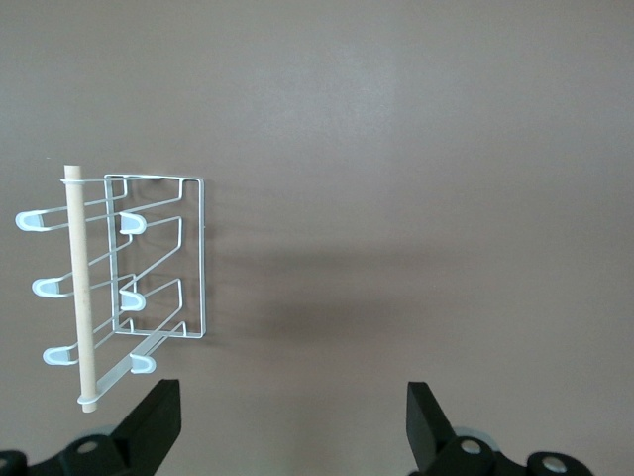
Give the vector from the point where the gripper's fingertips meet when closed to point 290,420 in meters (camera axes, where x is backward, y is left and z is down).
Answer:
(-0.416, 0.034, 0.209)

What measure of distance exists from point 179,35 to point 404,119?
303 millimetres

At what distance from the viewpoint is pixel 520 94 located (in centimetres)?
47.7

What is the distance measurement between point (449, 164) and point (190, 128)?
34.0 centimetres

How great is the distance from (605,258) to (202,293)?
0.555m

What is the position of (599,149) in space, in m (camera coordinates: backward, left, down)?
(-0.486, -0.357, -0.119)

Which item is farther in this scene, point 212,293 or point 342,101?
point 212,293

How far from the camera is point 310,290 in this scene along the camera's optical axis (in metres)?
0.538

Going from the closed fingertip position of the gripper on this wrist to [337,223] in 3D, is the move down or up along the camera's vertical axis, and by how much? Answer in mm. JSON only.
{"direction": "up", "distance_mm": 87}

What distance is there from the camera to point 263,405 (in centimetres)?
57.7

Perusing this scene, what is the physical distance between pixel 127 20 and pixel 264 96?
7.65 inches

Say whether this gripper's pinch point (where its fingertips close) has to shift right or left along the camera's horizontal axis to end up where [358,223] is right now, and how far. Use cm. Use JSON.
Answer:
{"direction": "right", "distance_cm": 6.1}

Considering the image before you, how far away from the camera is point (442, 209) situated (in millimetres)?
509

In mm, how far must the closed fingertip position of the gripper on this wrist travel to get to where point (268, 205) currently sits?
375

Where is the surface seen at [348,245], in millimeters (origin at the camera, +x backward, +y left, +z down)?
(-524, -38, 4)

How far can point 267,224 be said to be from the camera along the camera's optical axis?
0.522m

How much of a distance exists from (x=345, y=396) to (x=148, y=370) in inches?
11.44

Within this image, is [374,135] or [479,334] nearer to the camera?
[374,135]

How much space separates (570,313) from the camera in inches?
20.89

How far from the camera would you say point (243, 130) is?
49.9 cm

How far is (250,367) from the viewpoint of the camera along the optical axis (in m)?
0.566

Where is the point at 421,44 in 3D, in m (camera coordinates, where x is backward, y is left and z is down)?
(-0.470, -0.125, -0.244)

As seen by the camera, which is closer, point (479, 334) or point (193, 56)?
point (193, 56)

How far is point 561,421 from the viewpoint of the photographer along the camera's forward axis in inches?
22.18

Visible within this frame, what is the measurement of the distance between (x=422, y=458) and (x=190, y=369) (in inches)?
20.18
